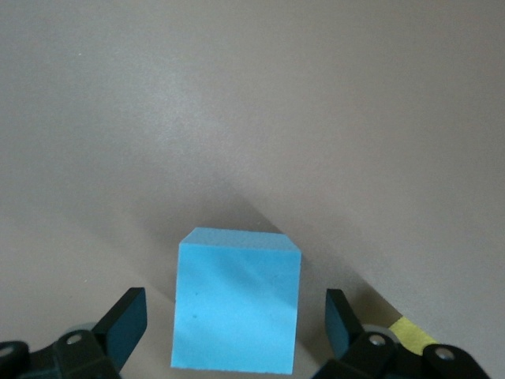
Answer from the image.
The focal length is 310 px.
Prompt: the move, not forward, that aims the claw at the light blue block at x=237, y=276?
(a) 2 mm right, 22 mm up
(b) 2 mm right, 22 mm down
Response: a

